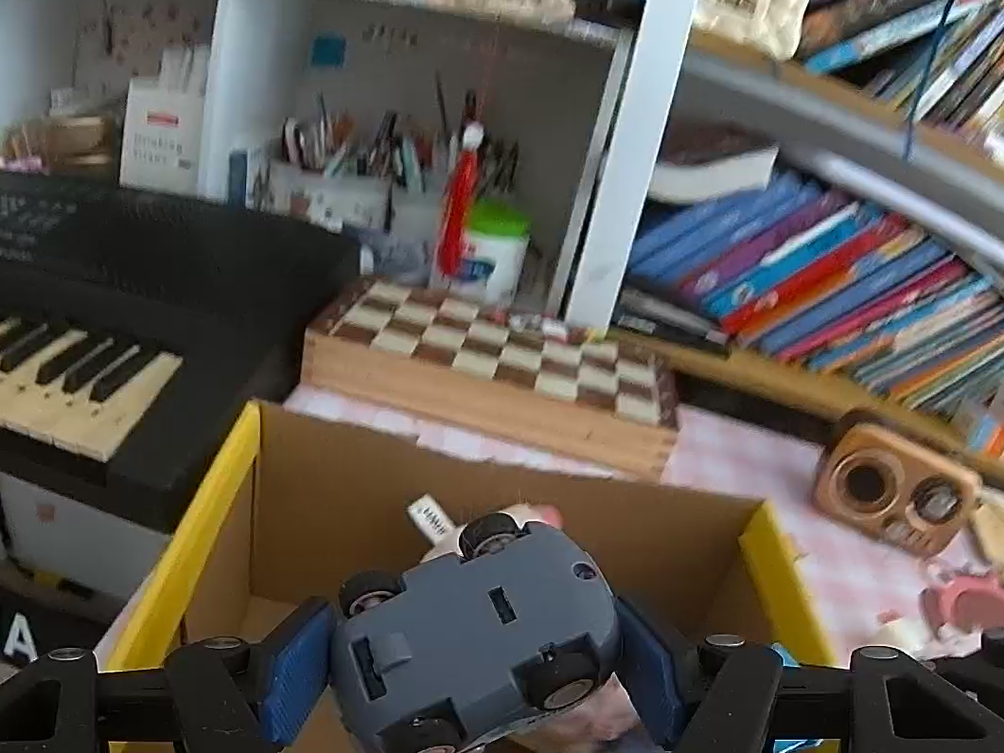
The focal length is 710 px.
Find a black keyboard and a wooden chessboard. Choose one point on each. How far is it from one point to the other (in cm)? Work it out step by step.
Black keyboard: pixel (79, 337), depth ≈ 49.2 cm
Wooden chessboard: pixel (557, 388), depth ≈ 51.3 cm
Offset in the image plane ≈ 37.6 cm
Depth offset = 51.3 − 49.2 = 2.1 cm
Straight-line distance = √(offset in the image plane² + depth offset²) = √(37.6² + 2.1²) = 37.7 cm
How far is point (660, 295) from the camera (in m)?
0.66
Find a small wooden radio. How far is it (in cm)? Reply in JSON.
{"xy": [883, 483], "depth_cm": 49.8}
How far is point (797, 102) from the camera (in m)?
0.58
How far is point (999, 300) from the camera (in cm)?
61.8
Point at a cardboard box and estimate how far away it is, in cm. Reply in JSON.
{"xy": [299, 504], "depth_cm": 31.2}
